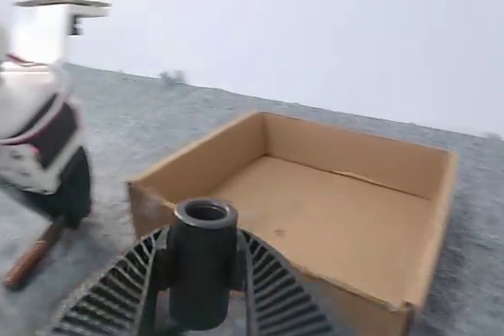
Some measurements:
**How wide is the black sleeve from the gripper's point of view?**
19 mm.

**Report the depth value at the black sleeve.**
112 mm.

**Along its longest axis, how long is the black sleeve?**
39 mm.

